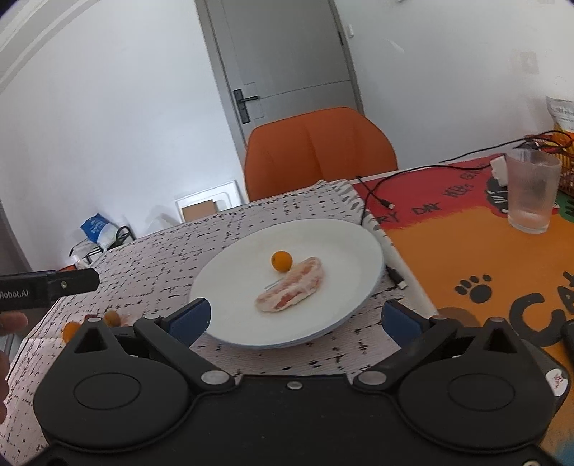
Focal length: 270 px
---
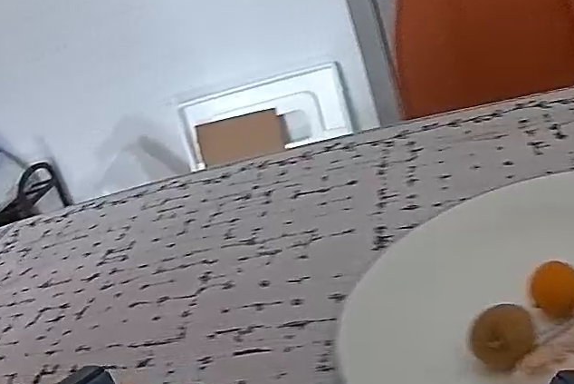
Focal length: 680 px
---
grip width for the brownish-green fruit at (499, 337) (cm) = 2.8
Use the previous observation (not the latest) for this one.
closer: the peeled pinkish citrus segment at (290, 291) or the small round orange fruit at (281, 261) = peeled pinkish citrus segment
